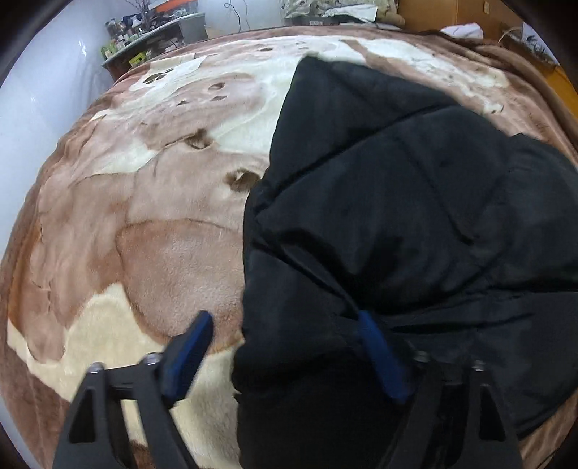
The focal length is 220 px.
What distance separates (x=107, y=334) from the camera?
5.95 inches

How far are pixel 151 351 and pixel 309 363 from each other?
0.131 metres

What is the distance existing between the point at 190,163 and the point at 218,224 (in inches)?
4.03

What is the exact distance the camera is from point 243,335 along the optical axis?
0.460 feet

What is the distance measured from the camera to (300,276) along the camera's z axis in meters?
0.128

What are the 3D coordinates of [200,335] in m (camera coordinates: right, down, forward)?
(-0.040, 0.038, 0.092)

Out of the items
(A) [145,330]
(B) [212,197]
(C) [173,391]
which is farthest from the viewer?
(B) [212,197]

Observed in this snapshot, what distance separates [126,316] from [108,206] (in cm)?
15.7

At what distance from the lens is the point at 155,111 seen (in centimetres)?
30.6

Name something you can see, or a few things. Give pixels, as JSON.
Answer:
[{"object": "cluttered shelf", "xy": [151, 40]}, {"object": "black quilted puffer jacket", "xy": [397, 216]}]

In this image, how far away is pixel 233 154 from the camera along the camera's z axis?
23.5 centimetres

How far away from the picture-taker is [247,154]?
0.233 meters

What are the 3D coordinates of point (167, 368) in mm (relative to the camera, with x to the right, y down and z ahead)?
(-44, 43, 65)

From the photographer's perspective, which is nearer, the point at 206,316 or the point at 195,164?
the point at 206,316

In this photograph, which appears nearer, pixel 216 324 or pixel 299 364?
pixel 299 364

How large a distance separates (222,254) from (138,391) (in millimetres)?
140

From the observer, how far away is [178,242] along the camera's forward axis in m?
0.191

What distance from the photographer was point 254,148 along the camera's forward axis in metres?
0.236
